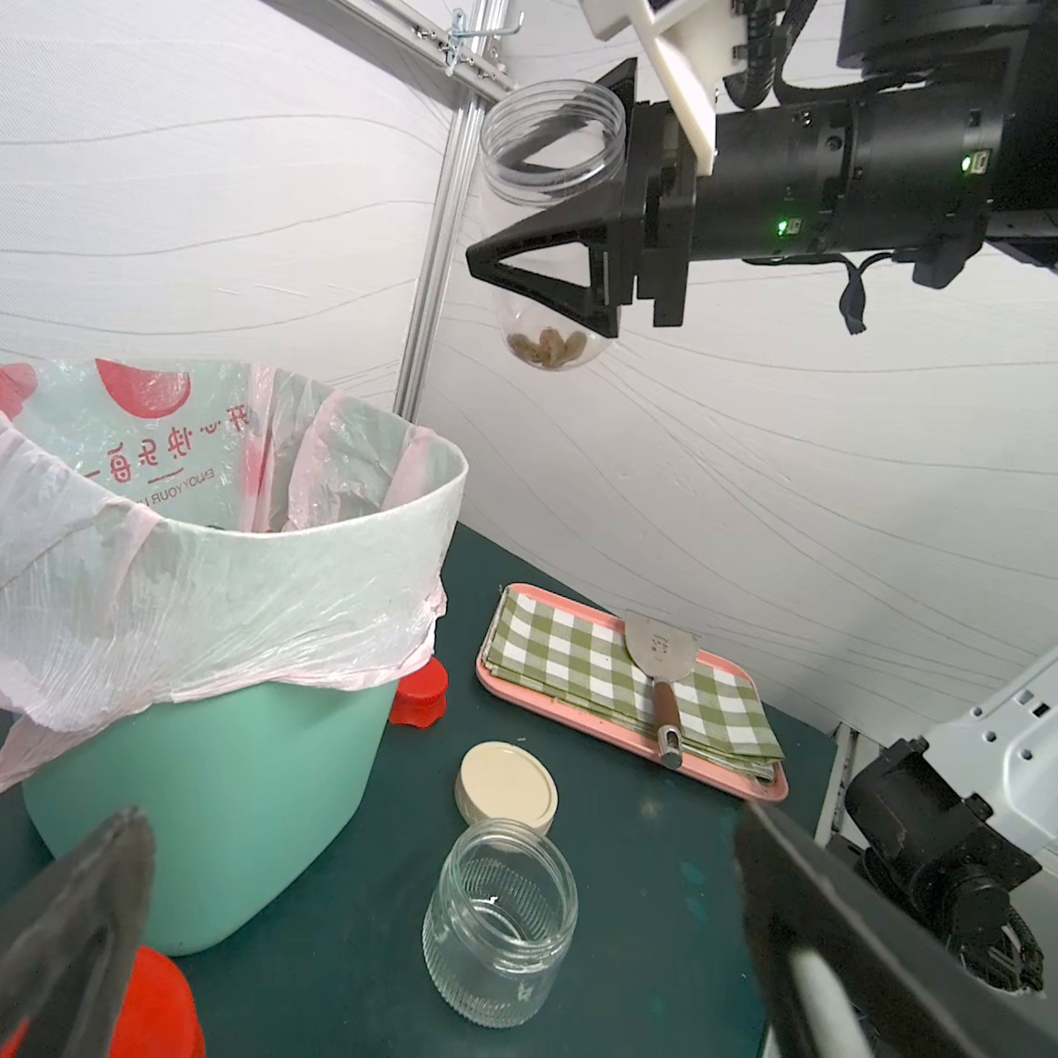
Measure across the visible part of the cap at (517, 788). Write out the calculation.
Real size ≈ 8.1 cm
Edge pixels: (457, 779), (557, 794)
Size in the image = sqrt((557 - 457)^2 + (794 - 779)^2) = 101 px
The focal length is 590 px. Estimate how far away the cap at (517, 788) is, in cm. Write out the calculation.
Depth = focal length * real size / size in the image = 590 * 8.1 / 101 = 47.3 cm
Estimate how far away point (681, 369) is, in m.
0.740
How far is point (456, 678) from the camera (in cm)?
58.7
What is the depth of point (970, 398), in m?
0.575
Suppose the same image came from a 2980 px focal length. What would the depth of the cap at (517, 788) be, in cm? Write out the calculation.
Depth = focal length * real size / size in the image = 2980 * 8.1 / 101 = 239.0 cm
